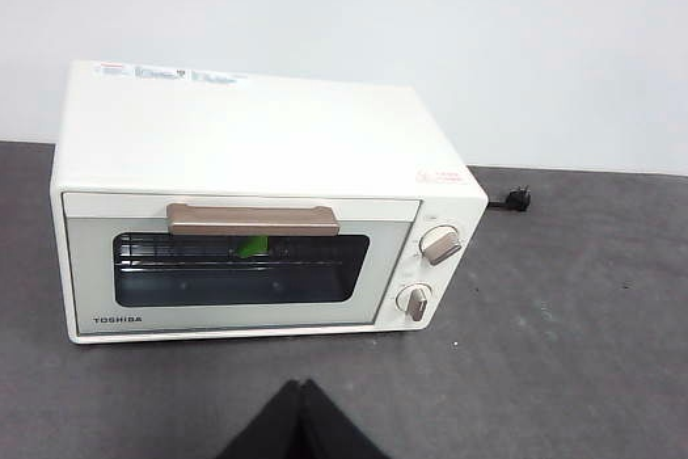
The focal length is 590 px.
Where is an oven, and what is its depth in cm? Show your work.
Pixel: (265, 215)
Edge pixels: (51, 202), (485, 202)
Span in the image = 485 - 51 = 434 px
Actual span: about 35.5 cm
Distance from the camera = focal length * actual span / span in the image = 590 * 35.5 / 434 = 48.3 cm
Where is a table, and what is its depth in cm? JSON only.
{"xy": [578, 345], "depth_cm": 71.0}
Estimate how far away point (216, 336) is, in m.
0.58
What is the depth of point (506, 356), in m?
0.68
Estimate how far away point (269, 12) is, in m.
0.75
